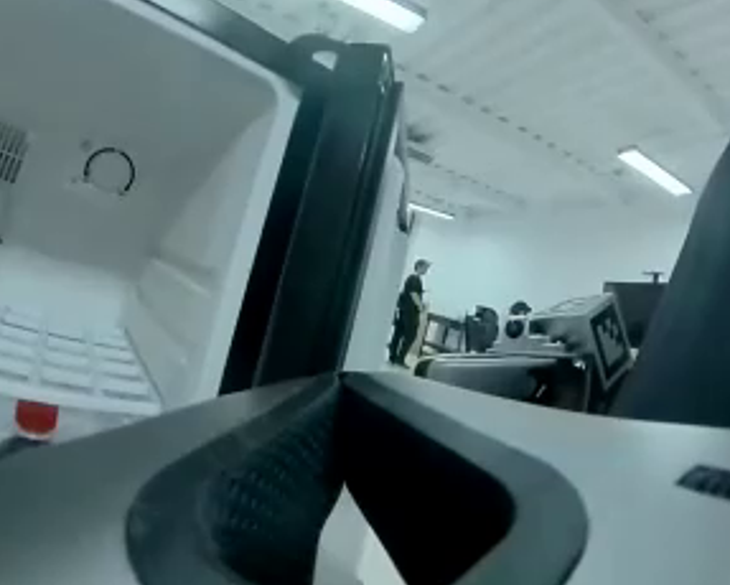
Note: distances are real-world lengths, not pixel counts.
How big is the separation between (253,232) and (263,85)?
0.271 ft

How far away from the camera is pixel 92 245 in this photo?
0.986ft

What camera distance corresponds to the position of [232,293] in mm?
189

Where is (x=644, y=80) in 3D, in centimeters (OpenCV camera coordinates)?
(201.6, -133.6, 211.3)

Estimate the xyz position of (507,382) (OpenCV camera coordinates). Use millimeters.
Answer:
(104, 69, 287)

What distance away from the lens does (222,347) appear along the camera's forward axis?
7.52 inches

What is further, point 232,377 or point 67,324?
point 67,324

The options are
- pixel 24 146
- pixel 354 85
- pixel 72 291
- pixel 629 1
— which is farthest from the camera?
pixel 629 1

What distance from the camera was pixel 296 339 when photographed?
0.603 feet

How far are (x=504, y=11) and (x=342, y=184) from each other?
246.2cm

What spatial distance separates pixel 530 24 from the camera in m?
1.893

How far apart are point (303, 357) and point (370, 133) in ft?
0.369

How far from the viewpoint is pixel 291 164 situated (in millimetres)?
196

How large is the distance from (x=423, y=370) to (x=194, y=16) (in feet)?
0.882

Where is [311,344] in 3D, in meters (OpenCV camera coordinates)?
(-0.024, 0.025, 0.182)

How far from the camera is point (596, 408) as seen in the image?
0.300 m

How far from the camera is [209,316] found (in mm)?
193

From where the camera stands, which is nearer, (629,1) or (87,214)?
(87,214)

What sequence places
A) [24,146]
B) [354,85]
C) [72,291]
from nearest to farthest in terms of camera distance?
[354,85] < [24,146] < [72,291]

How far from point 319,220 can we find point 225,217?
63mm

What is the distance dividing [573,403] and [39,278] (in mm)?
453

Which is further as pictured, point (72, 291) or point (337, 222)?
point (72, 291)

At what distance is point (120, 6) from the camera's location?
0.404 feet
